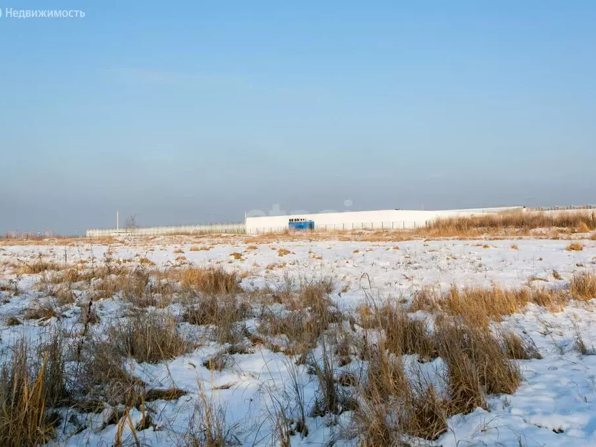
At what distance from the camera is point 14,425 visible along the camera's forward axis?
292 centimetres

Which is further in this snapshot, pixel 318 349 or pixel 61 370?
pixel 318 349

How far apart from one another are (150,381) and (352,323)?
101 inches

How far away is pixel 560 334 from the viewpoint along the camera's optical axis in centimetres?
522

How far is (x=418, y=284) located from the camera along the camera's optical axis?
8807 mm

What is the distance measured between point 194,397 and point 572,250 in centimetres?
1368

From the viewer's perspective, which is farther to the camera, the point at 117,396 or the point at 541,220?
the point at 541,220

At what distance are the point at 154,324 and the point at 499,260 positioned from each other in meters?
10.0

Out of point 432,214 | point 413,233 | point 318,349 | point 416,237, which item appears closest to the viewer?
point 318,349

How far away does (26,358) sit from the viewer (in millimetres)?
3492

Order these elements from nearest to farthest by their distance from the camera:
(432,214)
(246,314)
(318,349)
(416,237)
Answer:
1. (318,349)
2. (246,314)
3. (416,237)
4. (432,214)

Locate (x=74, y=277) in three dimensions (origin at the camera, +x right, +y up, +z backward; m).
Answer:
(-4.51, -1.10, -9.30)

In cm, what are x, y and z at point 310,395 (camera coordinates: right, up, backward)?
(10, -139, -373)

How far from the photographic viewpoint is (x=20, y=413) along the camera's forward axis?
2957mm

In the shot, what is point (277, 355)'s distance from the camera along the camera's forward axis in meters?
4.64

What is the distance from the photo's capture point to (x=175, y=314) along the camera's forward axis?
247 inches

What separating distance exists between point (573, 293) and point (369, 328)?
3915mm

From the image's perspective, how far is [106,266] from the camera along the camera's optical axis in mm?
10048

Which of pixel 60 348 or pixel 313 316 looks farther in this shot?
pixel 313 316

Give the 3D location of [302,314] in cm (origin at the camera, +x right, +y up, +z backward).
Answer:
(6, -113, -574)

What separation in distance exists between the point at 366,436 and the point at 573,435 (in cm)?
132

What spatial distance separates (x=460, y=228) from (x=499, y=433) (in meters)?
31.3

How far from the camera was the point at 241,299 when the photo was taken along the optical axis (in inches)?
279
